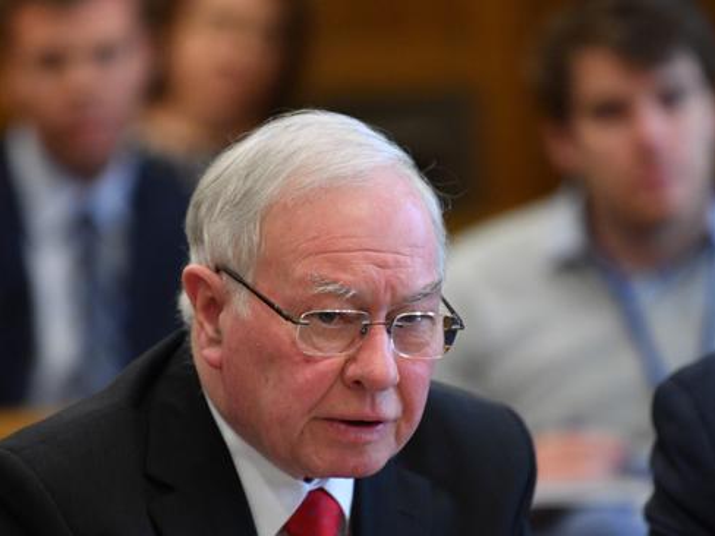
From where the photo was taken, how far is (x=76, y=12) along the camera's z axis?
859cm

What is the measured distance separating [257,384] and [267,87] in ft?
18.9

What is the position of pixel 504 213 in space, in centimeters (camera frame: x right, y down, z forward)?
(50, -19, 1222)

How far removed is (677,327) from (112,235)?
151 centimetres

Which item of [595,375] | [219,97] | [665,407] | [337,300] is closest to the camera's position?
[337,300]

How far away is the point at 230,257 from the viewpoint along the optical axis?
4.28 m

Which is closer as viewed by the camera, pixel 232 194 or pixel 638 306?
pixel 232 194

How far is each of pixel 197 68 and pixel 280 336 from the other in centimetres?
592

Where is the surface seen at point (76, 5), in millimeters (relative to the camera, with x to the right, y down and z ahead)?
(-675, -632, 8578)

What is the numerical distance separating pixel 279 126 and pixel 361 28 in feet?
26.9

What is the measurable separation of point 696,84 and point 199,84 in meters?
2.56

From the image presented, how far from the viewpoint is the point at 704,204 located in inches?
310

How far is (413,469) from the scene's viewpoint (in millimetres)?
4779

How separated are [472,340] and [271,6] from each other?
2.28 m

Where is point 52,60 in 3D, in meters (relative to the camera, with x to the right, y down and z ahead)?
(-0.74, -0.50, 8.61)

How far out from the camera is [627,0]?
7946 mm

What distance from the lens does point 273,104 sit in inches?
392

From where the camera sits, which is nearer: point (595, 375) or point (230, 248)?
point (230, 248)

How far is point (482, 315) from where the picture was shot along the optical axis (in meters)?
7.98

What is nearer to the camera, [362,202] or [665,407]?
[362,202]

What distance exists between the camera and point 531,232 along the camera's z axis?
8.22 metres

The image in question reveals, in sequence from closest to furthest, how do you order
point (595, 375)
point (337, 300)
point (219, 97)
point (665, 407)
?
1. point (337, 300)
2. point (665, 407)
3. point (595, 375)
4. point (219, 97)

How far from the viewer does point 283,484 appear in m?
4.54
